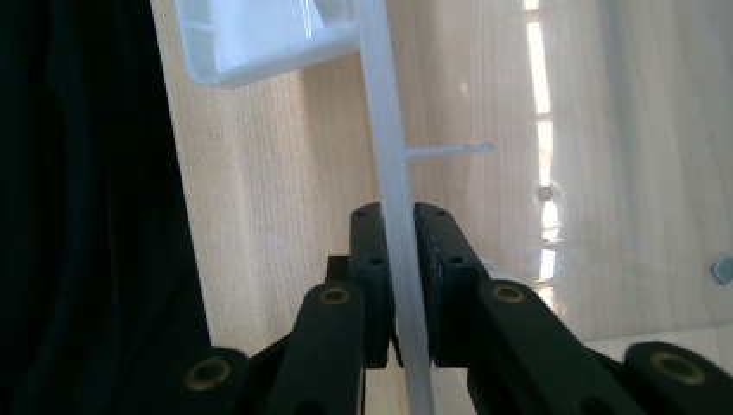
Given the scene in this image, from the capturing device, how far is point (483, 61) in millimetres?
160

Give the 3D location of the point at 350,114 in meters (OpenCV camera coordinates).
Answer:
(-0.007, -0.040, 0.161)

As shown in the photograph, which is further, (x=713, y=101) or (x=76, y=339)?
(x=76, y=339)

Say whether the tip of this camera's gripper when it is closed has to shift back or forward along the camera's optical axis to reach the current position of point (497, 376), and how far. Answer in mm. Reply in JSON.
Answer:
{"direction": "back", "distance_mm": 49}

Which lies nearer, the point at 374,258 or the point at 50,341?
the point at 374,258

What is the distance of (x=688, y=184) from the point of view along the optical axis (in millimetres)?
166

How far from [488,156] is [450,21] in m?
0.06

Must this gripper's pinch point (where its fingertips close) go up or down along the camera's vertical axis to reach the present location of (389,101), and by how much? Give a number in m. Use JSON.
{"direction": "up", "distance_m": 0.022}

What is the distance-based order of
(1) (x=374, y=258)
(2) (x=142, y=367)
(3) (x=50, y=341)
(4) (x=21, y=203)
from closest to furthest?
(1) (x=374, y=258), (4) (x=21, y=203), (3) (x=50, y=341), (2) (x=142, y=367)

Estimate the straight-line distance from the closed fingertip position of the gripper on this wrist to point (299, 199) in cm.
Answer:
6.5

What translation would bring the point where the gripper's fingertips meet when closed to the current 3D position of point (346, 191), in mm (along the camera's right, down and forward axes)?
(-17, -14, 52)

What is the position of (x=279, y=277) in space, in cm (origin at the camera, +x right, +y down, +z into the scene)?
(-3.9, 3.1, 16.8)

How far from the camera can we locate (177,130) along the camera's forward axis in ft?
0.53

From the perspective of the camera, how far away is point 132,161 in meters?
0.18

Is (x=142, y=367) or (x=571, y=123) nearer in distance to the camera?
(x=571, y=123)

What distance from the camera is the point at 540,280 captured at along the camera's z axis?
0.17m

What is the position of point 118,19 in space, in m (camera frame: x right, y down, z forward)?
(-0.113, -0.086, 0.170)

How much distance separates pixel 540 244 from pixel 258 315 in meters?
0.13

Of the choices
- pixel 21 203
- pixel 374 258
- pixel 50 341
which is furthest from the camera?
pixel 50 341

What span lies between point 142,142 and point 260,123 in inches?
2.62

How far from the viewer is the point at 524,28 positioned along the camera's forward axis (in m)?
0.16

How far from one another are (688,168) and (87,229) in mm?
275

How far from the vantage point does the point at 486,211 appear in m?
0.17

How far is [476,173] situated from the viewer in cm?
16.4

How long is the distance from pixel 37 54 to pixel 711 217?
30.0 cm

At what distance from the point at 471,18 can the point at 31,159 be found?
0.640 ft

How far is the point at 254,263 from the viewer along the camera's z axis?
0.17m
